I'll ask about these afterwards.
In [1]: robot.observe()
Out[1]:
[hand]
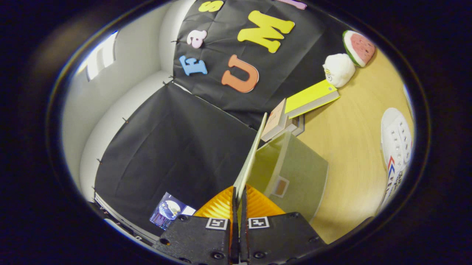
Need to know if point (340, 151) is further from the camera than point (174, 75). no
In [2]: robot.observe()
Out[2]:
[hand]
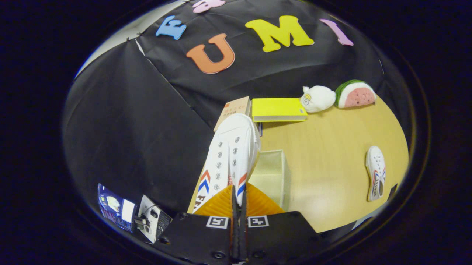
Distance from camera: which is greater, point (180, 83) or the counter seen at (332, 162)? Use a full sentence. Looking at point (180, 83) and the counter seen at (332, 162), the one further back is point (180, 83).
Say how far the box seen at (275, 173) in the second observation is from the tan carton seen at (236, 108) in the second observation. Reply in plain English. Straight-line distance, the box seen at (275, 173) in the second observation to the tan carton seen at (236, 108) in the second observation: 43.3 cm.
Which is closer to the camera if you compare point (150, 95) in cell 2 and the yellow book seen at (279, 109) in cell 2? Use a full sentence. Between point (150, 95) in cell 2 and the yellow book seen at (279, 109) in cell 2, the one closer to the camera is the yellow book seen at (279, 109) in cell 2.
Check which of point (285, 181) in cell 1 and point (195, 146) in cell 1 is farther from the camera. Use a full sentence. Ranking point (285, 181) in cell 1 and point (195, 146) in cell 1 by depth, the farther comes out as point (195, 146) in cell 1.
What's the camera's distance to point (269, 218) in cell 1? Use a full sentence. From the look of it, point (269, 218) in cell 1 is 6.3 cm from the camera.
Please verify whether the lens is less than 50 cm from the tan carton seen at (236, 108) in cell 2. no
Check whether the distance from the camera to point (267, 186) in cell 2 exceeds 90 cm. no
